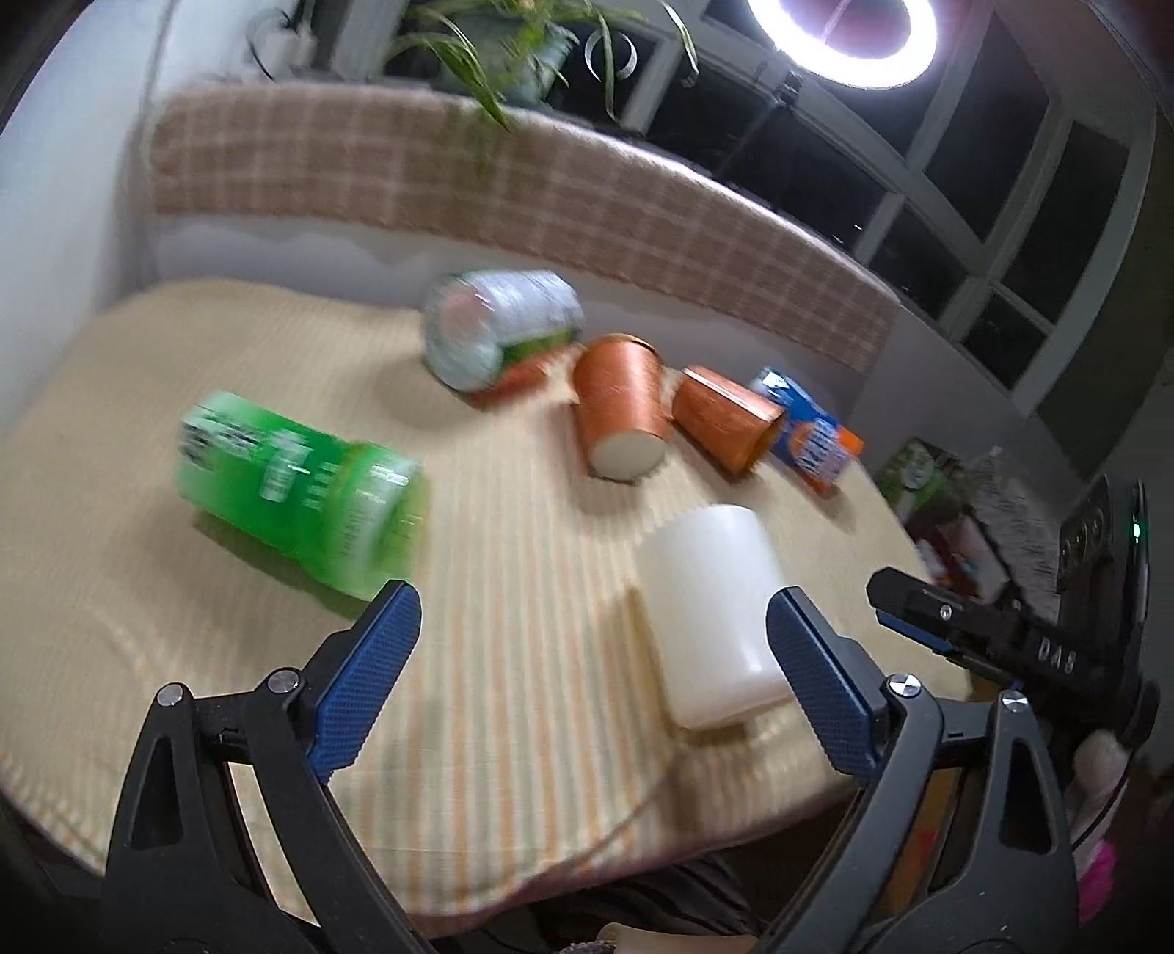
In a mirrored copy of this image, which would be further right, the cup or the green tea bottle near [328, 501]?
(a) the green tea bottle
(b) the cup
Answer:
a
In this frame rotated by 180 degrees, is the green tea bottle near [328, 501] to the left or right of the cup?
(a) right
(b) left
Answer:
a
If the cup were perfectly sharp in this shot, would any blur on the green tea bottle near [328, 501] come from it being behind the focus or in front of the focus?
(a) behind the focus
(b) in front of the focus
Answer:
b
